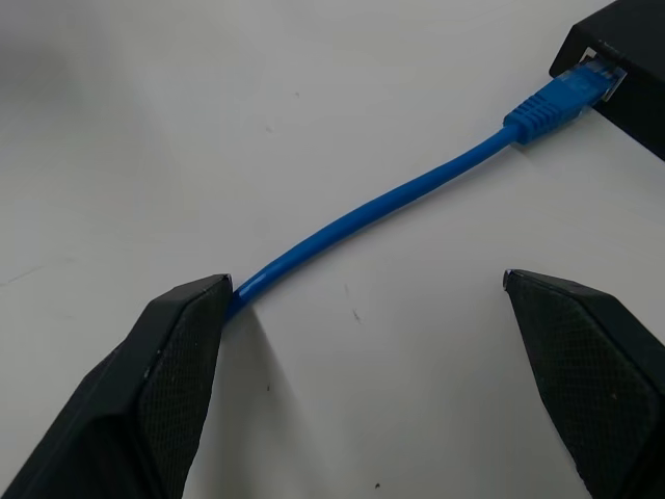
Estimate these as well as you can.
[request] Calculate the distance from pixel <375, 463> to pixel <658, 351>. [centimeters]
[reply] 5.7 cm
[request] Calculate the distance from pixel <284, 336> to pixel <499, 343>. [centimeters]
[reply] 5.1 cm
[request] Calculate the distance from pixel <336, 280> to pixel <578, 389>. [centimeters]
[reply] 5.6 cm
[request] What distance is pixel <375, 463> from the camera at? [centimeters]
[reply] 8.8 cm
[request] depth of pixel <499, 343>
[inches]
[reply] 3.8 in
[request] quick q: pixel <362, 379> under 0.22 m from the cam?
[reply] Yes
